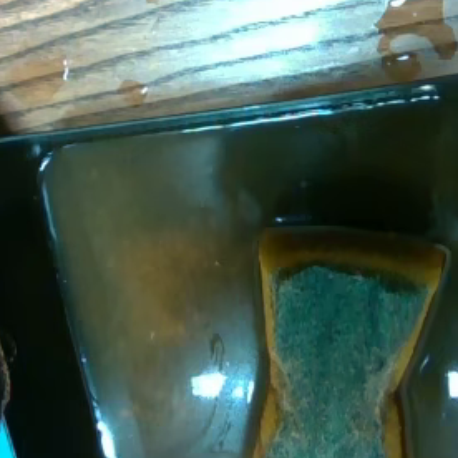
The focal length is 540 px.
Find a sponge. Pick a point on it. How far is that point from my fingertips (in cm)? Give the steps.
Where the fingertips would meet: pixel (259, 363), depth ≈ 9.5 cm
Sponge: pixel (349, 326), depth ≈ 15.3 cm
Ahead = object depth - fingertip depth = 15.3 - 9.5 = 5.8 cm
Right of the fingertips ≈ 2.5 cm
Down from the fingertips ≈ 1.1 cm
Distance = sqrt(ahead^2 + right^2 + down^2) = sqrt(5.8^2 + 2.5^2 + 1.1^2) = 6.4 cm
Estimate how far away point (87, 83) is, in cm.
18.4
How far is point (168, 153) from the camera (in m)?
0.18
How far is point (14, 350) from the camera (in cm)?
17.6
